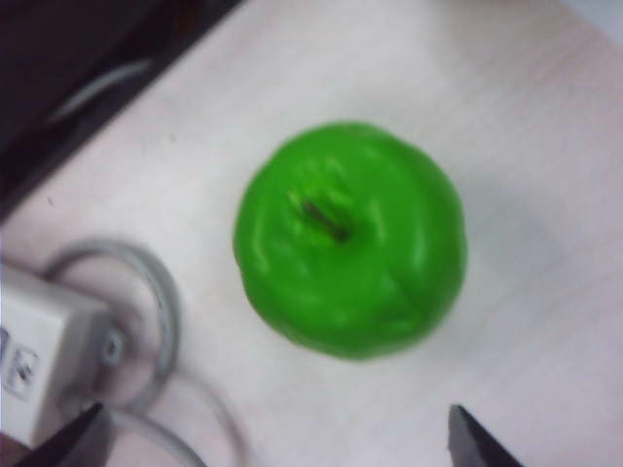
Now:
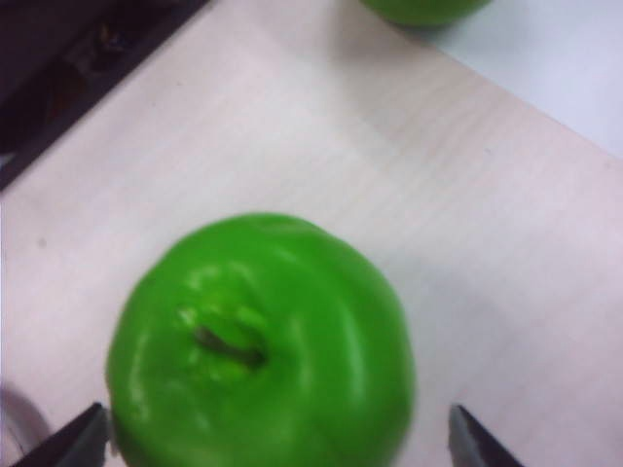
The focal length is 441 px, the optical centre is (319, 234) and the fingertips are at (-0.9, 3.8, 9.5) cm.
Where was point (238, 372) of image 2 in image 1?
[329, 241]
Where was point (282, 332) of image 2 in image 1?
[364, 212]
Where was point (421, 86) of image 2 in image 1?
[516, 22]
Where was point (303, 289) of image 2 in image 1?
[381, 180]
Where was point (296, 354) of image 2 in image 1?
[374, 225]
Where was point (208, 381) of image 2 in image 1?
[309, 246]
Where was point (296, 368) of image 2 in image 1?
[373, 234]
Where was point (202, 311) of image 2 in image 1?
[304, 194]
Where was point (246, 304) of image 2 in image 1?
[338, 189]
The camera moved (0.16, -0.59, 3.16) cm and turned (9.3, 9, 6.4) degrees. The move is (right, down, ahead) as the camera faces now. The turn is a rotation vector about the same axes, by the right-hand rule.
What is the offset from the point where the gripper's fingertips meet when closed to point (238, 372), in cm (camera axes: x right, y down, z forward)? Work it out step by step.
Same point in image 1: (329, 241)
Lens distortion: small
Without the rotation = (329, 241) rotated by (-9.3, -9, -6.4) degrees = (264, 317)
Disparity in y = 317 − 372 = -55 px
Pixels from centre = 317 − 234 = 83 px
Depth = (focal length × move down − pixels from centre × move ahead) / disparity = (441 × (-0.59) − 83 × 3.16) / (-55) = (-260.19 − 262.28) / (-55) = -522.47 / (-55) = 9.5 cm
Right of the camera = (x − centre x) × depth / focal length = (238 − 319) × 9.5 / 441 = -1.7 cm
Down from the camera = (y − centre y) × depth / focal length = (372 − 234) × 9.5 / 441 = 3.0 cm
From the fingertips = (right, down, depth) − fingertips = (-1.7, 3.0, 9.5) − (-0.9, 3.8, 9.5) = (-0.8, -0.8, 0.0) cm
If I closed now, would that point be between the fingertips? yes
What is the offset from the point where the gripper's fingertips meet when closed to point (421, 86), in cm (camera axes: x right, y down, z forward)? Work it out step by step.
Same point in image 1: (516, 22)
Lens distortion: small, but there's too little parallax to triangulate reliably
Estimated depth ≈ 17.8 cm
Right of the camera = (x − centre x) × depth / focal length = (421 − 319) × 17.8 / 441 = 4.1 cm
Down from the camera = (y − centre y) × depth / focal length = (86 − 234) × 17.8 / 441 = -6.0 cm
From the fingertips = (right, down, depth) − fingertips = (4.1, -6.0, 17.8) − (-0.9, 3.8, 9.5) = (5.0, -9.8, 8.3) cm
If I closed now, would that point be between the fingertips? no
